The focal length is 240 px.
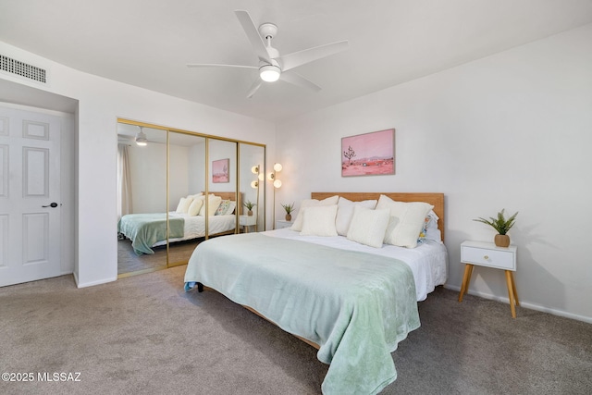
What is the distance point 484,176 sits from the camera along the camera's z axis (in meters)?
2.62

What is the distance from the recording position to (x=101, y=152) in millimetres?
3039

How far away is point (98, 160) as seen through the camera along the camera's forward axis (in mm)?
3020

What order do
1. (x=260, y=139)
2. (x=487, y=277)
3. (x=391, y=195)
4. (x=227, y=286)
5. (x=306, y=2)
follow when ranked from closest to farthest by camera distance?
(x=306, y=2)
(x=227, y=286)
(x=487, y=277)
(x=391, y=195)
(x=260, y=139)

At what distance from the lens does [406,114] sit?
3.17 m

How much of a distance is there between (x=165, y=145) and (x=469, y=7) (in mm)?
3789

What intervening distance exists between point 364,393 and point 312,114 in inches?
157

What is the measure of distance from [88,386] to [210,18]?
268 centimetres

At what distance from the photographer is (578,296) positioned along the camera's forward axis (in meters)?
2.17

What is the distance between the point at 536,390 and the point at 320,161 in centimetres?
346

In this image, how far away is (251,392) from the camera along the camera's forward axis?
4.55 feet

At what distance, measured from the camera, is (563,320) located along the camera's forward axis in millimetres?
2152

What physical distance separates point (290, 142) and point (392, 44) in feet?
8.71

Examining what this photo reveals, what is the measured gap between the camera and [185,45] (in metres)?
2.38

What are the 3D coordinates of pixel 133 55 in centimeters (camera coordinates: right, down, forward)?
(-170, -148, 256)

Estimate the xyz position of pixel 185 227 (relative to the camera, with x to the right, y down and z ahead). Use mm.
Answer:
(-1767, 473, 3898)

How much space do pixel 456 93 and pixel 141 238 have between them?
443cm

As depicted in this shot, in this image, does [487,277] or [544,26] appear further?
[487,277]

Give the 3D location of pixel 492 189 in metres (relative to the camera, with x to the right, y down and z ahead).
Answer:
(2.08, -0.09, 2.57)

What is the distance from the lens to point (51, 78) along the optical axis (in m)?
2.66

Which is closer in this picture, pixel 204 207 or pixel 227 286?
pixel 227 286

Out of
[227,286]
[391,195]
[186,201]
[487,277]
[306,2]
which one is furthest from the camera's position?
[186,201]

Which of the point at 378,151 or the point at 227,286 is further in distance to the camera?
the point at 378,151
